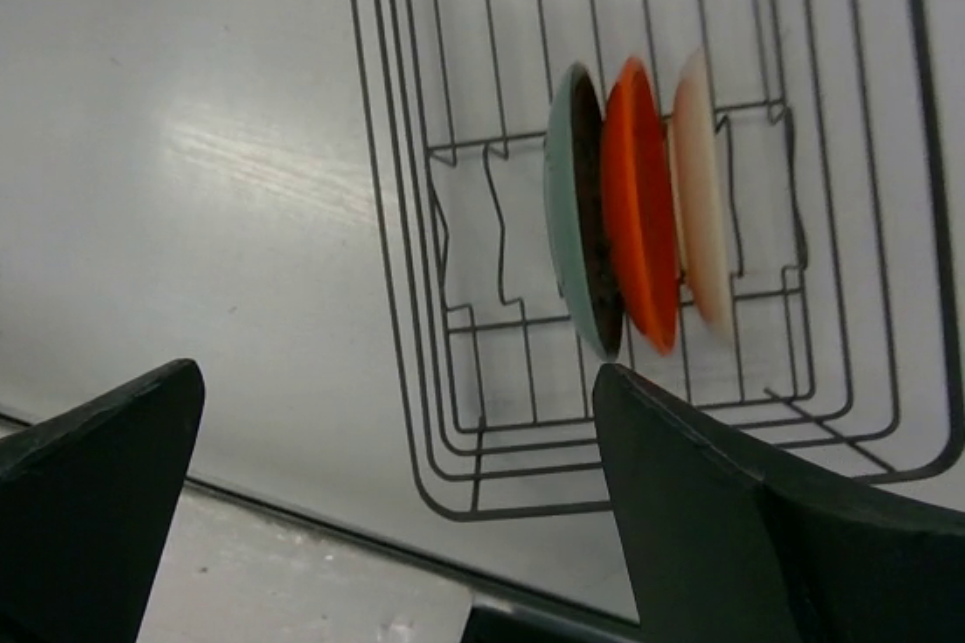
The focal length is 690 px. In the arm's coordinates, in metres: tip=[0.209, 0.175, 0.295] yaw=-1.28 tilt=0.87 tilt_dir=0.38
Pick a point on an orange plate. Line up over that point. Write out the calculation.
Orange plate: pixel (633, 156)
Going straight down, the gripper lands at: (463, 318)
Error right in the image ≈ 0.079 m
Error up in the image ≈ 0.076 m
Image right, in the arm's axes = (cos(yaw), sin(yaw)) = (cos(-1.28), sin(-1.28)) = (0.287, -0.958)
Image up, in the arm's axes = (-sin(yaw), cos(yaw)) = (0.958, 0.287)
Move = error right × image right + error up × image up = 0.079 × (0.287, -0.958) + 0.076 × (0.958, 0.287) = (0.095, -0.054) m
Goal = tip + move = (0.209, 0.175) + (0.095, -0.054) = (0.304, 0.121) m
Distance to move = √(0.095² + (-0.054)²) = 0.109 m
Lined up before the move (within 0.02 m)? 0.109 ≥ 0.02, so no
